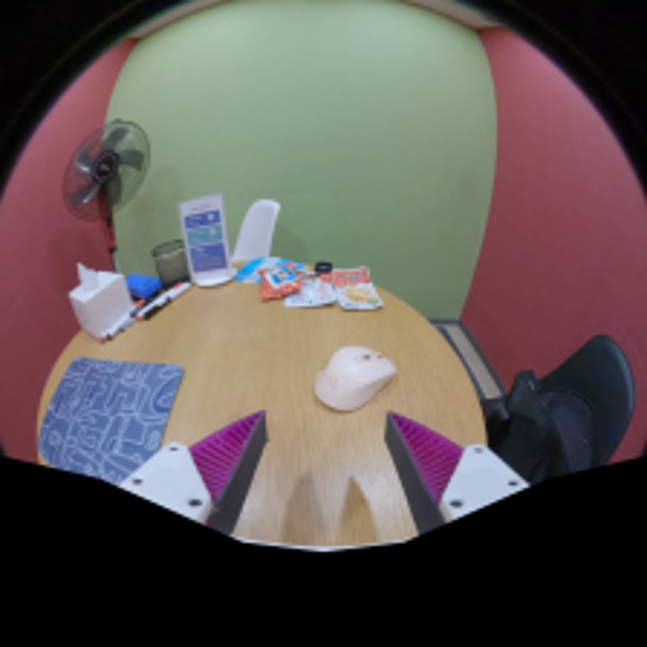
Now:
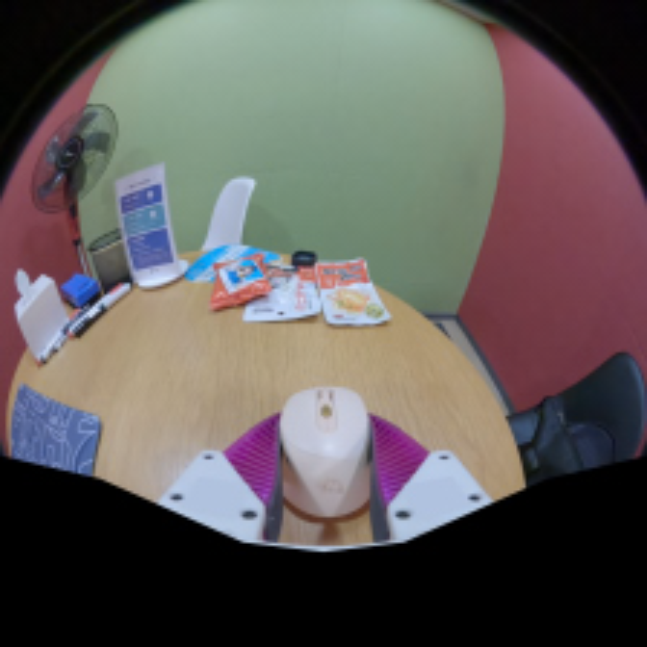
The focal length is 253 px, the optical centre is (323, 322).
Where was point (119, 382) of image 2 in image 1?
[196, 344]
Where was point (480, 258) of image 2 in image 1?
[478, 265]
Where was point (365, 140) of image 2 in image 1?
[370, 163]
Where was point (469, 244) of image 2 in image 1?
[467, 253]
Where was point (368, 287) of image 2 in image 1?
[369, 286]
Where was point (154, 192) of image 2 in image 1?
[214, 215]
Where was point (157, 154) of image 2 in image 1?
[185, 174]
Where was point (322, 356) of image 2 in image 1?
[337, 326]
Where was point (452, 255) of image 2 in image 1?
[451, 264]
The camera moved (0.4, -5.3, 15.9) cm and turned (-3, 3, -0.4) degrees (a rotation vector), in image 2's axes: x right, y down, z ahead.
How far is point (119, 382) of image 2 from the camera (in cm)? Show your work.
In image 1: (196, 344)
Lens distortion: too large to triangulate
Estimated depth ~ 20.7 cm
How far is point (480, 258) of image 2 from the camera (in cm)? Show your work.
In image 1: (478, 265)
Lens distortion: too large to triangulate
Estimated depth ~ 124.8 cm
